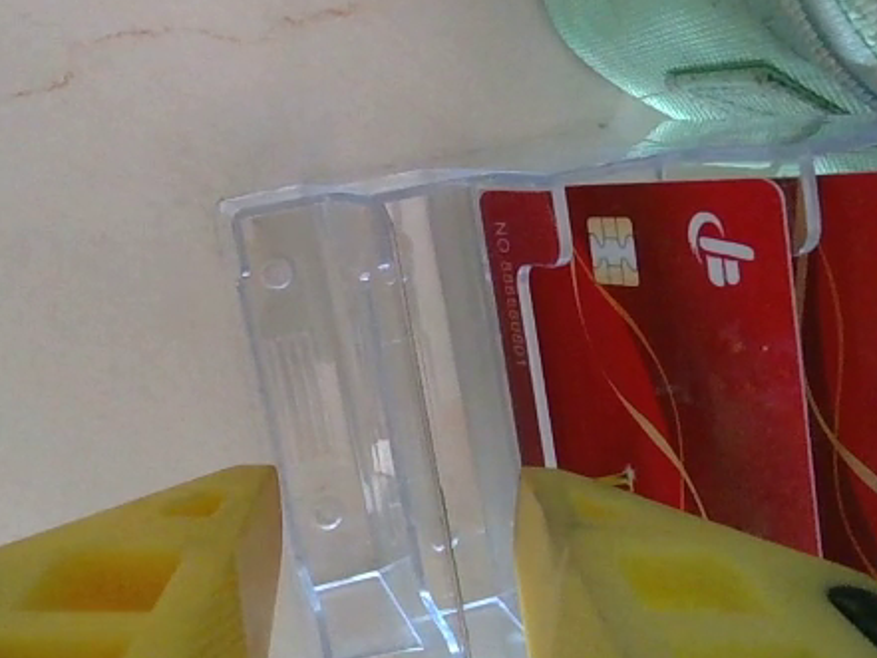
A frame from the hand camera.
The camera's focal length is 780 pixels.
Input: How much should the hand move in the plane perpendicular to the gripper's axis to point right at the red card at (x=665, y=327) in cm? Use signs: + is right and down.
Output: 4.0, -0.5
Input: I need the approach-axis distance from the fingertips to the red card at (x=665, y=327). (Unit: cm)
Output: 3.0
